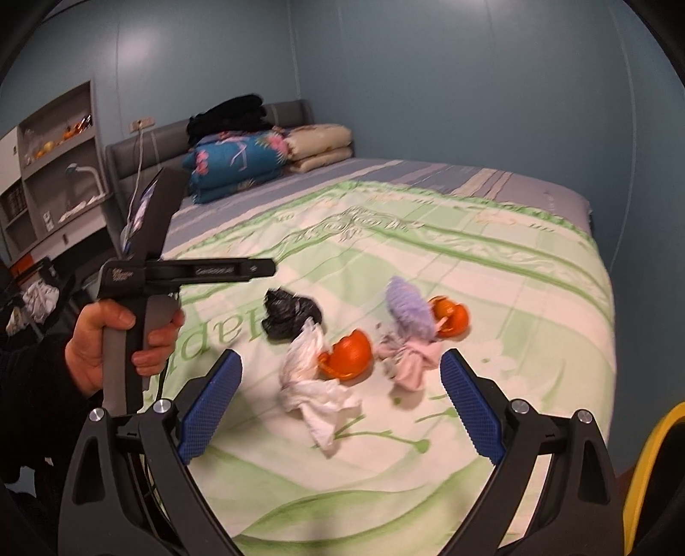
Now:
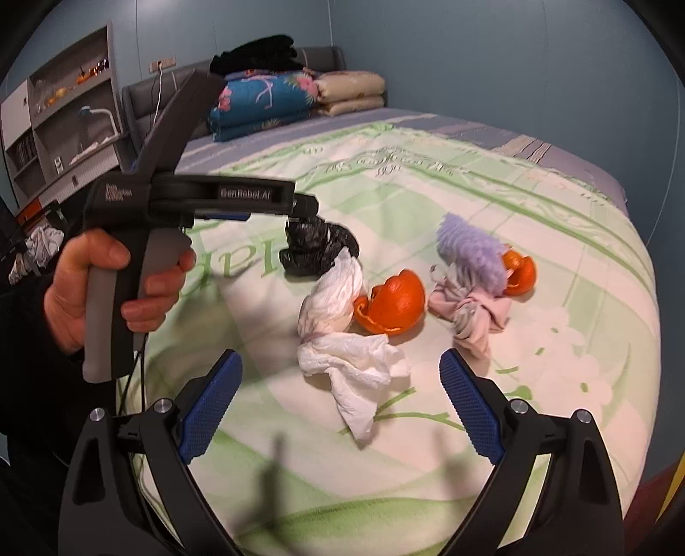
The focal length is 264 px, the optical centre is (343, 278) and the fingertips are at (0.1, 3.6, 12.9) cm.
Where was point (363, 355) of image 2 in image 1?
[321, 393]
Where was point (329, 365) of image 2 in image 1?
[300, 402]
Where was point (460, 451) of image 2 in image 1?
[402, 457]
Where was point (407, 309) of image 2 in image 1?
[358, 359]
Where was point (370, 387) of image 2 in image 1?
[329, 415]
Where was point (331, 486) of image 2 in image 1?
[310, 484]
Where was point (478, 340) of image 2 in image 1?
[405, 378]
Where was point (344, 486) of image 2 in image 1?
[319, 484]
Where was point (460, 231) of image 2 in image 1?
[395, 295]
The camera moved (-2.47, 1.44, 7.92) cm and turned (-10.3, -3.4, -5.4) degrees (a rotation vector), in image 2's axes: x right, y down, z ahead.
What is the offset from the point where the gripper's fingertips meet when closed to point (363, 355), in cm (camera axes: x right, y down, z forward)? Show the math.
Same point in image 1: (321, 393)
Lens distortion: too large to triangulate
Depth ≈ 14.5 cm
Right of the camera ≈ 1.2 cm
Down from the camera ≈ 4.4 cm
From the fingertips = (right, down, depth) − fingertips = (1.2, 4.4, 14.5) − (0.1, 3.6, 12.9) = (1.1, 0.8, 1.6) cm
If I closed now, would that point be between the fingertips? maybe
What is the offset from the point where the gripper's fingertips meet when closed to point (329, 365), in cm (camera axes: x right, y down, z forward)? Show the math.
Same point in image 1: (300, 402)
Lens distortion: too large to triangulate
Depth ≈ 15.4 cm
Right of the camera ≈ -0.8 cm
Down from the camera ≈ 5.3 cm
From the fingertips = (right, down, depth) − fingertips = (-0.8, 5.3, 15.4) − (0.1, 3.6, 12.9) = (-0.9, 1.7, 2.5) cm
If I closed now, would that point be between the fingertips? no
